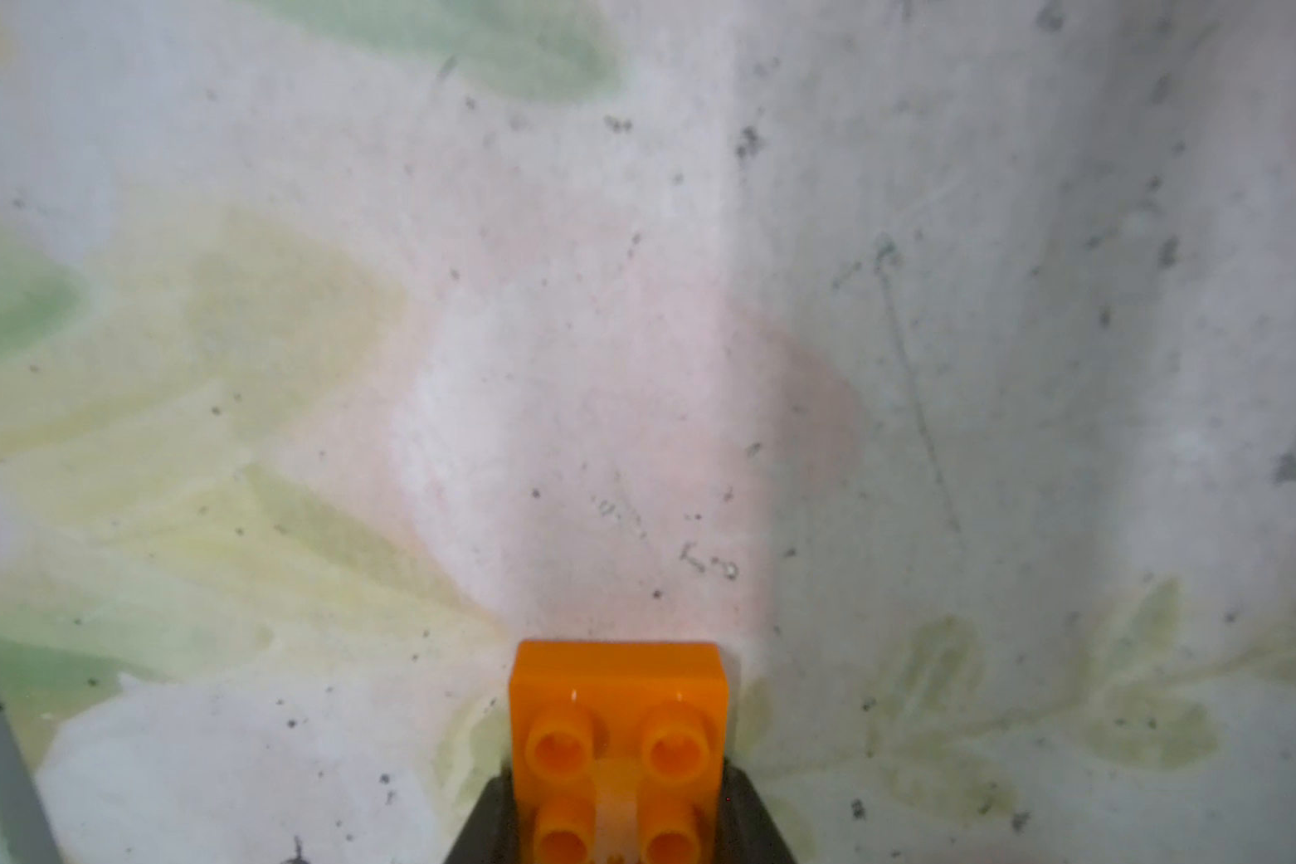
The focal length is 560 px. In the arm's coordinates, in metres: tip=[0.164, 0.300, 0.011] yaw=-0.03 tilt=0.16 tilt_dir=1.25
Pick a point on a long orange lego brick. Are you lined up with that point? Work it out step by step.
Long orange lego brick: pixel (619, 681)
Spot straight below the gripper: (609, 805)
Offset right in the image ≈ 0.000 m
Offset up in the image ≈ 0.027 m
Image right, in the arm's axes = (cos(yaw), sin(yaw)) = (cos(-0.03), sin(-0.03)) = (1.000, -0.030)
Image up, in the arm's axes = (-sin(yaw), cos(yaw)) = (0.030, 1.000)
Move = offset right * image right + offset up * image up = 0.000 * (1.000, -0.030) + 0.027 * (0.030, 1.000) = (0.001, 0.027) m
Goal = tip + move = (0.164, 0.300) + (0.001, 0.027) = (0.165, 0.327) m
Length of the move = sqrt(0.001^2 + 0.027^2) = 0.027 m
Lined up (within 0.02 m)? 0.027 >= 0.02, so no
